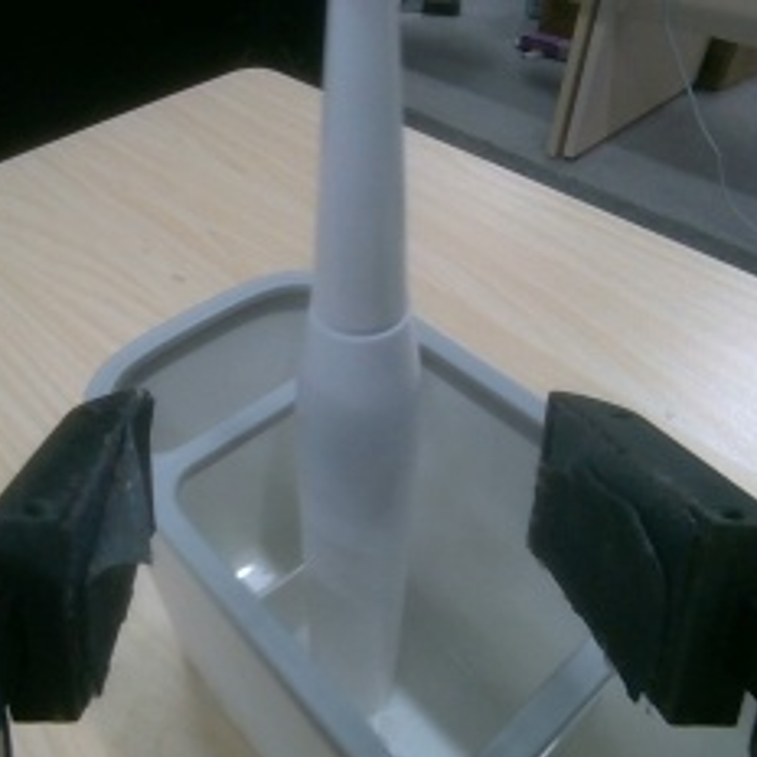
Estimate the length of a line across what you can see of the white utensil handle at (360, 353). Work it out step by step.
Real size ≈ 1.9 cm
Edge pixels: (305, 350), (419, 358)
Size in the image = √((419 - 305)² + (358 - 350)²) = 114 px
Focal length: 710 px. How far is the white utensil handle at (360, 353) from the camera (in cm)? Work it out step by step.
Depth = focal length × real size / size in the image = 710 × 1.9 / 114 = 11.8 cm
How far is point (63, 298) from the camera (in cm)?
35.6
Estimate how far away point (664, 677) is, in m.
0.07
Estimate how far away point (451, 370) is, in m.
0.16
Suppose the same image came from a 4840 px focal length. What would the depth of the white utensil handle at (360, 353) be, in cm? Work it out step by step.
Depth = focal length × real size / size in the image = 4840 × 1.9 / 114 = 80.7 cm
